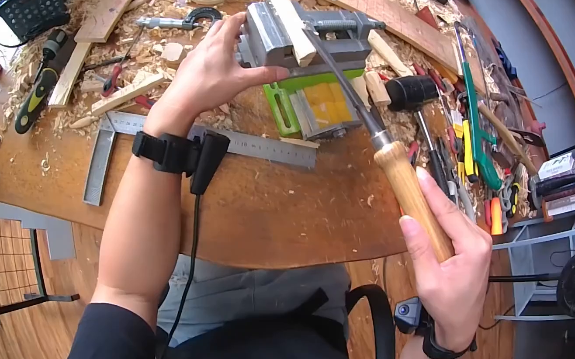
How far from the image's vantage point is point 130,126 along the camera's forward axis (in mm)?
300

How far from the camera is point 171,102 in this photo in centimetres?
23.0

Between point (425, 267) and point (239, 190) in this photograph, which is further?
point (239, 190)

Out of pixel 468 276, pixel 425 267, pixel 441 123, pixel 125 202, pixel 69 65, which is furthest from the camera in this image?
pixel 441 123

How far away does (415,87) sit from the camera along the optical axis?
1.223 ft

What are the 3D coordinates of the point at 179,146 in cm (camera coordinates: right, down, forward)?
(-10.3, -3.1, 24.0)

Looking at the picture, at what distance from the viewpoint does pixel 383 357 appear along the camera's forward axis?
0.44 metres

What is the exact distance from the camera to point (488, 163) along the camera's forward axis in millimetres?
419

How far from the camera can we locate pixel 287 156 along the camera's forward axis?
1.167 ft

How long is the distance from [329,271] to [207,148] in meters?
0.43

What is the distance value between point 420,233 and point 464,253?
4.2 cm

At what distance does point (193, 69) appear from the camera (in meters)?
0.24

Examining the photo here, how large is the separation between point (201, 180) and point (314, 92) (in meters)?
0.18

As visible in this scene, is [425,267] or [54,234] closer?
[425,267]

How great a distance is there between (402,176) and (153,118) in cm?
23.0

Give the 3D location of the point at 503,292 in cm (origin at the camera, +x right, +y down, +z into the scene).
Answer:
(159.3, 85.0, 135.7)

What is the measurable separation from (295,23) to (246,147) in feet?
0.55

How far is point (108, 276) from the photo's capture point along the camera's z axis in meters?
0.22

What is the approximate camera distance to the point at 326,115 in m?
0.33

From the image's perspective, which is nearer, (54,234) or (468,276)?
(468,276)

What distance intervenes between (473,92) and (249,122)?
463 millimetres

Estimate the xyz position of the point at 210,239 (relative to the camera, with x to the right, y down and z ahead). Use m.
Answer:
(-0.092, 0.073, 0.309)

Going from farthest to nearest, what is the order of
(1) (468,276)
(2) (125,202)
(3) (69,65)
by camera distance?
(3) (69,65) → (2) (125,202) → (1) (468,276)
